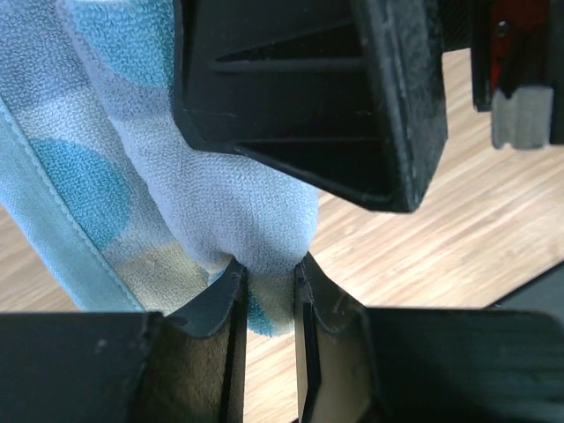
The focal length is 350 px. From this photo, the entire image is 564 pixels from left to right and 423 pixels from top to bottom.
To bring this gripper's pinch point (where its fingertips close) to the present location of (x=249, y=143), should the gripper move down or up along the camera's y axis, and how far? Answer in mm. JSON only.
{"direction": "up", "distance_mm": 36}

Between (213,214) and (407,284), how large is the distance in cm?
13.5

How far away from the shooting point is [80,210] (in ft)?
0.391

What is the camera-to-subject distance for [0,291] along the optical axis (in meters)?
0.146

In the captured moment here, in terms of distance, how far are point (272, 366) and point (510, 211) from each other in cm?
16.2

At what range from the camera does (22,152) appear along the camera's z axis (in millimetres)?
108

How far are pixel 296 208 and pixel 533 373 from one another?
8.1cm

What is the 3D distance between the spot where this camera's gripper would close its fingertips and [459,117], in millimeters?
109

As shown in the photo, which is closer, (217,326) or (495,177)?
(217,326)

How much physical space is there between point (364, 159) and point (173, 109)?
0.061 metres

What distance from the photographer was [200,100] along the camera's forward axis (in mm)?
89

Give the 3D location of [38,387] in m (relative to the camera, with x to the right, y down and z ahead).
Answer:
(-0.021, 0.015, 0.029)

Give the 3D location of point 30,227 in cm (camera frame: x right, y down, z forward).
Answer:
(-8.6, 0.5, 11.7)

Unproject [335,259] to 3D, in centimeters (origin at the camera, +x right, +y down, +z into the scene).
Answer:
(2.7, 2.4, 17.9)

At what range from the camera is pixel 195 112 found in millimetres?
93

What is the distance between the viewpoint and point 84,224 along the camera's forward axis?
121 millimetres

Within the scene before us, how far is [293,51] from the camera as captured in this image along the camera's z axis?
0.204ft

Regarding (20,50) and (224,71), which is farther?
(20,50)

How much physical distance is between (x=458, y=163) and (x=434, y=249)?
0.162 ft

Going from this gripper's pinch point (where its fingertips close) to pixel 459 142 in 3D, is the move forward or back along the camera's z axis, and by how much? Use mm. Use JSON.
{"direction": "forward", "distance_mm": 19}

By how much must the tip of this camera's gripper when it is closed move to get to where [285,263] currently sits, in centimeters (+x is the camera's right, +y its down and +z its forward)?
(0.4, -0.2, -3.3)

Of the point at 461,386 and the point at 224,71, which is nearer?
the point at 461,386

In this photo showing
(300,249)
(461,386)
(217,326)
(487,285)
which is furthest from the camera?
(487,285)

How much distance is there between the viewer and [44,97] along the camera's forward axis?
0.104 meters

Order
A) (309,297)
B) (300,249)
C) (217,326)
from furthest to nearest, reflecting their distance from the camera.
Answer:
(300,249), (309,297), (217,326)

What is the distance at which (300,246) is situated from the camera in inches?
4.53
